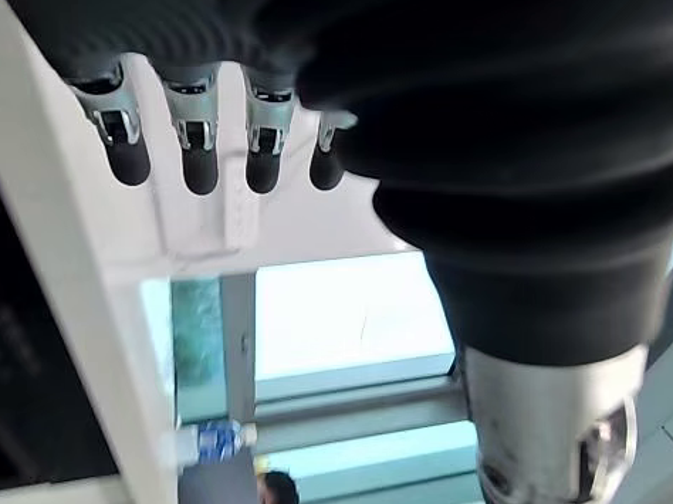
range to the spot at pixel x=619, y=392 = 7.9 centimetres
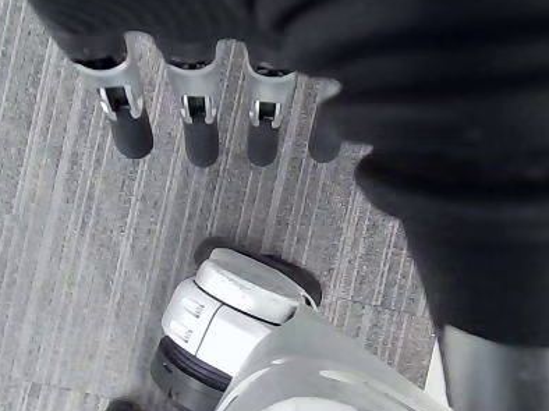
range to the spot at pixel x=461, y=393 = 7.6 centimetres
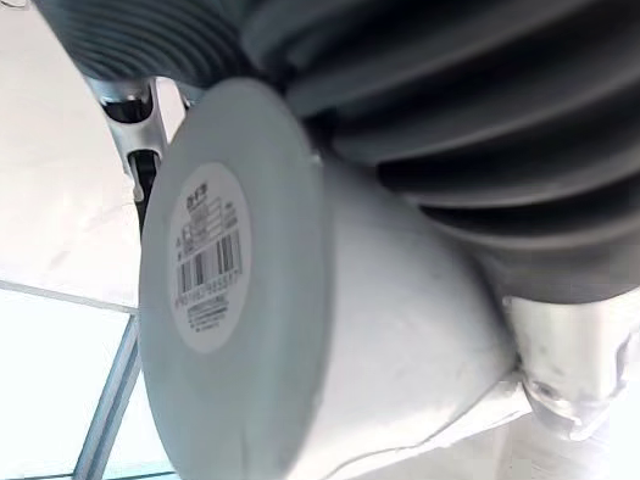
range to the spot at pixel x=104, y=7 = 6.3 centimetres
